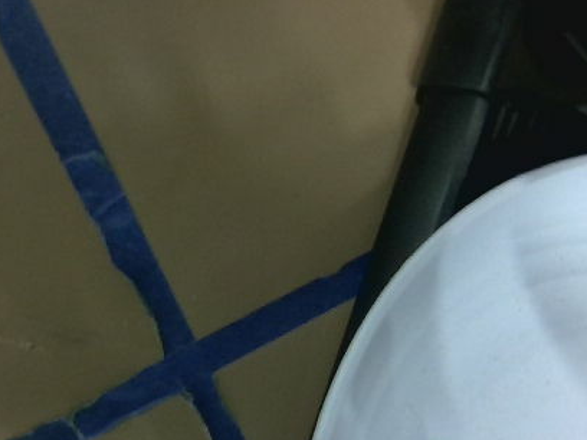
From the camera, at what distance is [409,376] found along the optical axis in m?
0.166

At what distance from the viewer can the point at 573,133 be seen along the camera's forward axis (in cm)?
17.2

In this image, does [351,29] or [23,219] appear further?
[351,29]

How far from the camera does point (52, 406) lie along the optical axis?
0.158 m

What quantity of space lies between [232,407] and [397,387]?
4.4 centimetres

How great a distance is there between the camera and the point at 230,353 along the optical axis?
17.2cm

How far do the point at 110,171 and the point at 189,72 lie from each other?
1.19 inches

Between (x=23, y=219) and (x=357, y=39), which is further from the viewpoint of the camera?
(x=357, y=39)

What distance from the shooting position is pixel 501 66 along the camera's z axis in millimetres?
161

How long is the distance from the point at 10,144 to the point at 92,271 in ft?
0.114

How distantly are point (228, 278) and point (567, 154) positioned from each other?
0.090 m

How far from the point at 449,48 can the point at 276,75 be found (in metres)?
0.043

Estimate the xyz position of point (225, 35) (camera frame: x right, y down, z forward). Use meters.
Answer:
(-0.016, -0.044, 0.161)

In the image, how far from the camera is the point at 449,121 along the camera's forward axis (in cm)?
16.5

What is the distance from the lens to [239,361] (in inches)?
6.82

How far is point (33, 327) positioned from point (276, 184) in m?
0.069

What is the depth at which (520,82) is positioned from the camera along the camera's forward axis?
0.163 m

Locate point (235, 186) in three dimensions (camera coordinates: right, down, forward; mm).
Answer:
(-15, -8, 167)

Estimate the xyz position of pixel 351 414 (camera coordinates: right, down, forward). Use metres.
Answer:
(0.013, 0.044, 0.150)

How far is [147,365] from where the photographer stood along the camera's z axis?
0.165 metres

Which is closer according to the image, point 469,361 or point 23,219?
point 23,219
